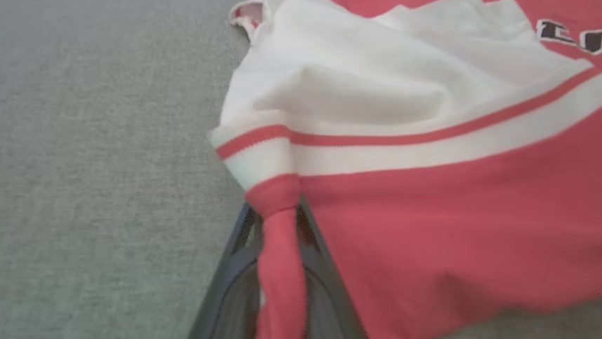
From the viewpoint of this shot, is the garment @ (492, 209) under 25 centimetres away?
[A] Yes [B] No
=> [A]
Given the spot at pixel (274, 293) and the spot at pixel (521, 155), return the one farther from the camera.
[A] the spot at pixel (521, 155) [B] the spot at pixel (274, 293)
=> [A]
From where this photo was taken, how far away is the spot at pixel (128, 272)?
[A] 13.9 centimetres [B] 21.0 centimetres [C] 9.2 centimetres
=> [C]
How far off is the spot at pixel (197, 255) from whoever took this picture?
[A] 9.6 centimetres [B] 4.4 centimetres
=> [A]
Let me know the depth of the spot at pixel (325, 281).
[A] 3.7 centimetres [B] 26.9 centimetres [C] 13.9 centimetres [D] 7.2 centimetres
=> [D]
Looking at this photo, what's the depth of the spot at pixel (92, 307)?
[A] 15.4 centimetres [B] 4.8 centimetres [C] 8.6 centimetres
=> [C]
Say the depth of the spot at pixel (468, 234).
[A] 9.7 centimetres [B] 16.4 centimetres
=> [A]
